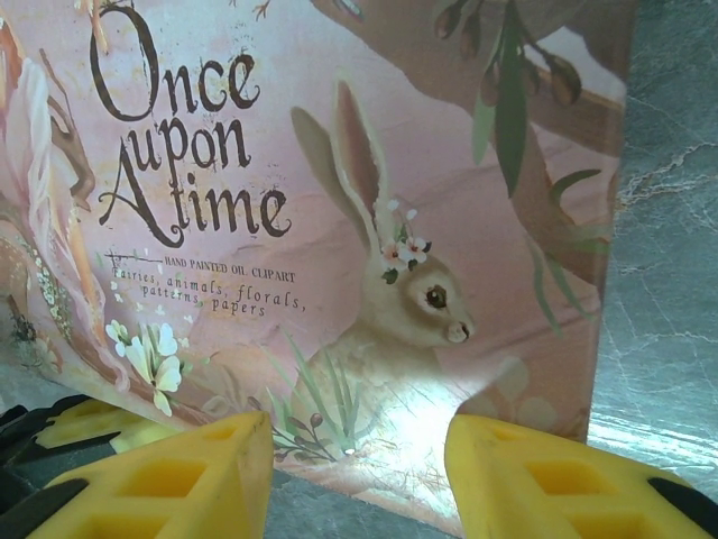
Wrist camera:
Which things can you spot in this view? I can see an illustrated cover with printed text, a marbled surface beneath it and a pair of gripper fingers.
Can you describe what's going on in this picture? A flat, pinkish item with a storybook-style illustration and printed lettering lies on a grey-green, marble-look surface. Two yellow gripper fingers reach in from the bottom, and a bright patch of light shines on the item between them.
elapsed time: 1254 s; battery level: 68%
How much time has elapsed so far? 1254 s
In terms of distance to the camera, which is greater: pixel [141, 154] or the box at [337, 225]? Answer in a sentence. That would be pixel [141, 154].
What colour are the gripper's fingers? Mostly yellow, with black parts.
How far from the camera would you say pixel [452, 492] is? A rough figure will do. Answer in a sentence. I'd say 10 cm.
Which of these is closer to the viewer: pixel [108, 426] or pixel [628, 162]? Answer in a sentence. That would be pixel [628, 162].
